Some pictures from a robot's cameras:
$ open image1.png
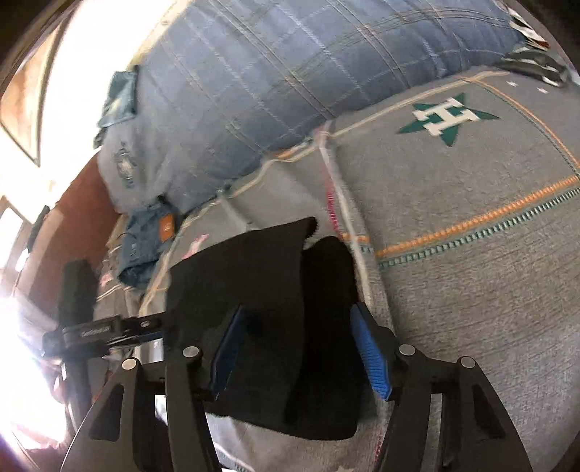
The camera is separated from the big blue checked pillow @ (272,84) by 32cm.
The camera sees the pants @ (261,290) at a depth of 14cm.
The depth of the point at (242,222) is 29cm.
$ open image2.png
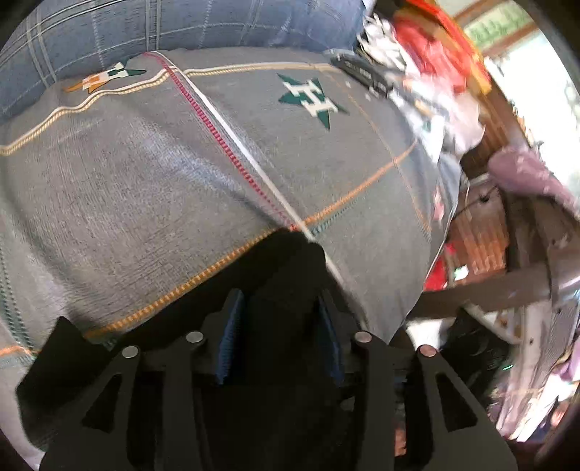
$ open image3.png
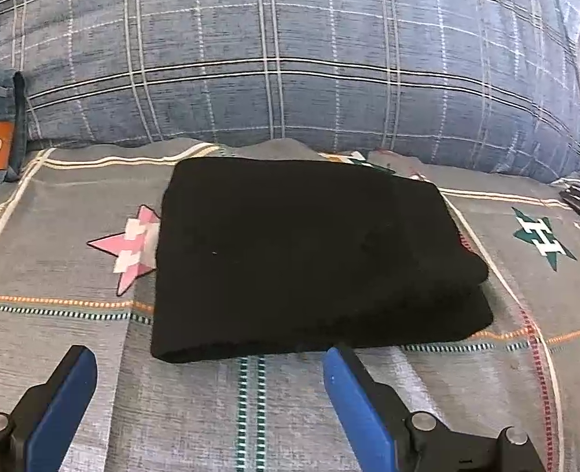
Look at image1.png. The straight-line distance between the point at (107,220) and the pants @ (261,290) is 95cm.
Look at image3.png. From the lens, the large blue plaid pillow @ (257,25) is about 36cm away.
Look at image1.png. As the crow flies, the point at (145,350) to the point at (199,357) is 39cm.
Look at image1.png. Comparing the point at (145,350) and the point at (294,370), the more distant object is the point at (145,350).
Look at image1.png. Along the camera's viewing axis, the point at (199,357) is 7cm out.
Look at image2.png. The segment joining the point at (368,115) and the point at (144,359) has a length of 38cm.
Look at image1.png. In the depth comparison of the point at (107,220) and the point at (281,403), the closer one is the point at (281,403).
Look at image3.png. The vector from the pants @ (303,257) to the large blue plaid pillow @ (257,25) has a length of 30cm.
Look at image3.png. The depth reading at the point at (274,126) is 43cm.
